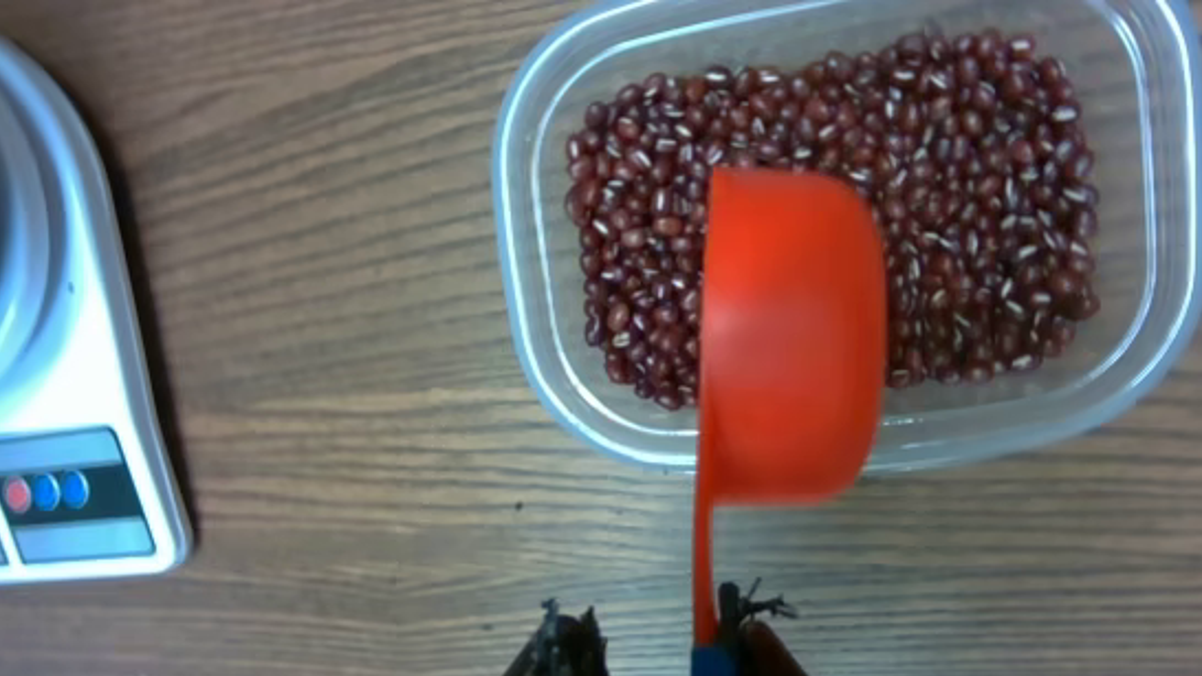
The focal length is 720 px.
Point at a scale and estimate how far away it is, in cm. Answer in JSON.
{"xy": [78, 505], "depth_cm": 28.1}
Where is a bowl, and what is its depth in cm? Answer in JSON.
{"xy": [1126, 42], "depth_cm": 15.4}
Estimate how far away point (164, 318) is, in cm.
28.3
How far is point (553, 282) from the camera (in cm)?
18.7
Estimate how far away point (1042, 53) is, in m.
0.182
